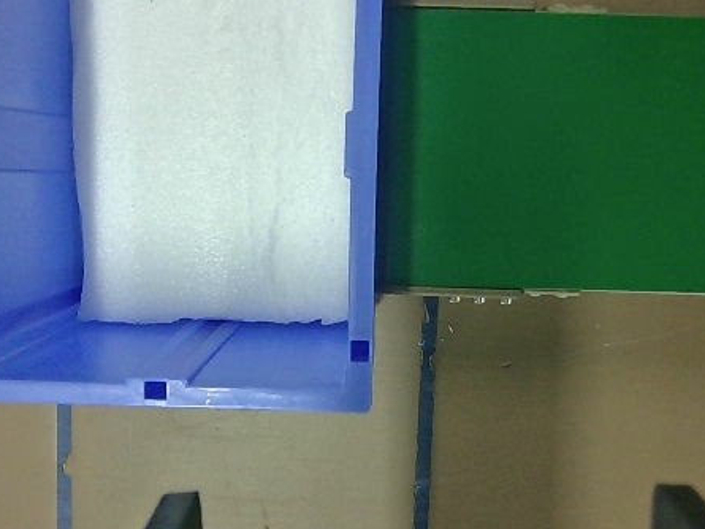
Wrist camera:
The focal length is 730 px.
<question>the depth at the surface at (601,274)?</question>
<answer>401 millimetres</answer>
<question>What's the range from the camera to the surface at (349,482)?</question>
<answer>496 millimetres</answer>
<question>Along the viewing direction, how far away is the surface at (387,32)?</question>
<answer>389 millimetres</answer>
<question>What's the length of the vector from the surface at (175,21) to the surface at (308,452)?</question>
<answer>286 millimetres</answer>
